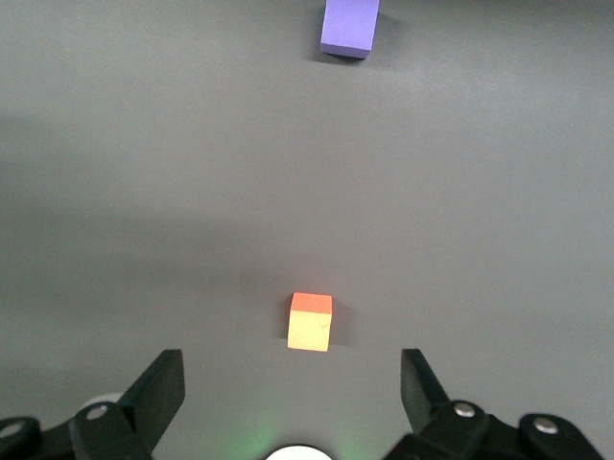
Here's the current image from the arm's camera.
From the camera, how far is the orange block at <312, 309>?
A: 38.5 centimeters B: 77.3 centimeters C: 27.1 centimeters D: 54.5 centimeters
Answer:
D: 54.5 centimeters
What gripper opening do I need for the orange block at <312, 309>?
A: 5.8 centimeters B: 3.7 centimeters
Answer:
A: 5.8 centimeters
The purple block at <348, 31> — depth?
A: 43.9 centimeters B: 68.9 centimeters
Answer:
A: 43.9 centimeters
